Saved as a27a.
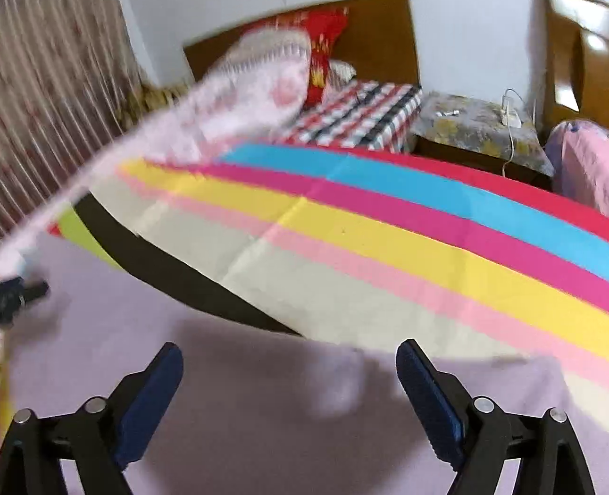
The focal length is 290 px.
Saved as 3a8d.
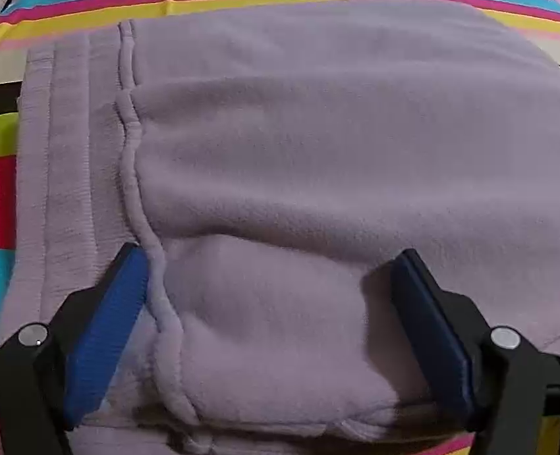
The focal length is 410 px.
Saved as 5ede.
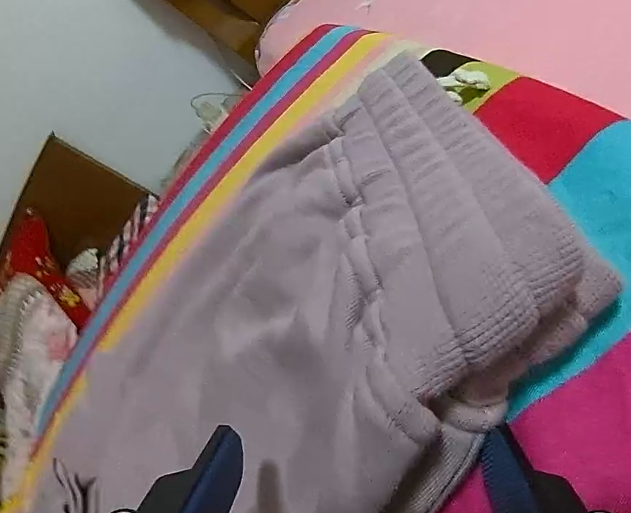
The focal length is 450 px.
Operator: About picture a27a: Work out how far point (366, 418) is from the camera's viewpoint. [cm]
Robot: 12.7
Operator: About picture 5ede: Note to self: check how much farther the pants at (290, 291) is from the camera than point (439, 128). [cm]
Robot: 2.6
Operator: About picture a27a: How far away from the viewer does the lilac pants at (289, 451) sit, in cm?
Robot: 12.2
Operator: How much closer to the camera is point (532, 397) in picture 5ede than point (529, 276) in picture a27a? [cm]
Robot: 6.2
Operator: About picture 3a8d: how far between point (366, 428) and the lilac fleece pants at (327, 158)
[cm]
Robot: 9.1
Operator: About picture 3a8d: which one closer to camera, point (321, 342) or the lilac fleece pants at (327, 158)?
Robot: point (321, 342)
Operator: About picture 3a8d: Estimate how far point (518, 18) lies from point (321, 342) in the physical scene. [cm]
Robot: 48.9
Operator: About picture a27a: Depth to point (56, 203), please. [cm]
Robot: 81.9
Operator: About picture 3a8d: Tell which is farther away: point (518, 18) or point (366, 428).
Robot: point (518, 18)
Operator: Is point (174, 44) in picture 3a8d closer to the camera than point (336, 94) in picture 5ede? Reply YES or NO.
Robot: YES
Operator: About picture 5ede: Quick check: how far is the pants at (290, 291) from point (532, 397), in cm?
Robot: 10.2
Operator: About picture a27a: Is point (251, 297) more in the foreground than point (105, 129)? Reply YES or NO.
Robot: YES
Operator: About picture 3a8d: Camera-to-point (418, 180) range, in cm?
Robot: 13.9
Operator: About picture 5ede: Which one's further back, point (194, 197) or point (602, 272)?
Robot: point (194, 197)
